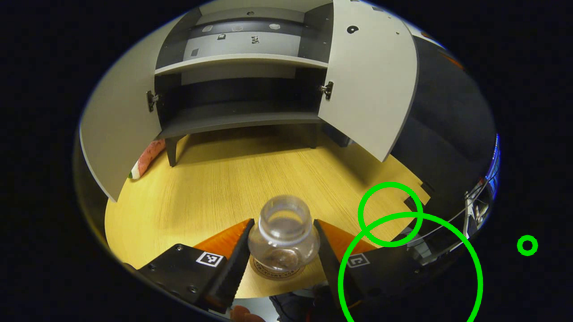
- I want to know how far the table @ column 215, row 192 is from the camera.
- Its depth is about 270 millimetres.
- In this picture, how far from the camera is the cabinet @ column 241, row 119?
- 325 millimetres, roughly.
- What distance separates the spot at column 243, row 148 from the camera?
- 410 millimetres or so.
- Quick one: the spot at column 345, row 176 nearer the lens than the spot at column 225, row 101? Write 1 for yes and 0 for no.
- 1
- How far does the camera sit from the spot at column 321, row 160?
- The depth is 405 millimetres.
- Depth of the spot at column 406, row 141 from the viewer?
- Around 503 millimetres.
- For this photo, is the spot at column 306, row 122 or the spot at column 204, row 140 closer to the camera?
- The spot at column 306, row 122 is in front.
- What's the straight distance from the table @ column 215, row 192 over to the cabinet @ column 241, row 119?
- That's roughly 206 millimetres.
